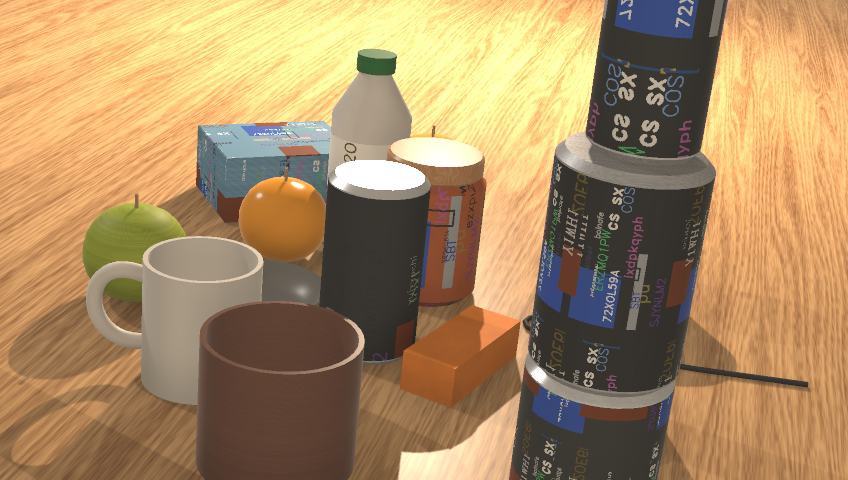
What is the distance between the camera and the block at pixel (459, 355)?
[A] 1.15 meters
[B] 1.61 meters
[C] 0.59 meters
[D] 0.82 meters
[D] 0.82 meters

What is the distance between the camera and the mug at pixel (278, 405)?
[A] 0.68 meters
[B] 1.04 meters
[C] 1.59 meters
[A] 0.68 meters

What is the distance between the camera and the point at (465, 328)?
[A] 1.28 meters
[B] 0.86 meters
[B] 0.86 meters

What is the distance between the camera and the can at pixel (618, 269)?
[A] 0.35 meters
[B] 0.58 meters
[B] 0.58 meters

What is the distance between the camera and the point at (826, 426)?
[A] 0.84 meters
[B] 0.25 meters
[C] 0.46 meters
[A] 0.84 meters

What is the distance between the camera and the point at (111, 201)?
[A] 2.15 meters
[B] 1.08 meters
[B] 1.08 meters

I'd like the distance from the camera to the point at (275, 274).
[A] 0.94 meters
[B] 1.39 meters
[A] 0.94 meters

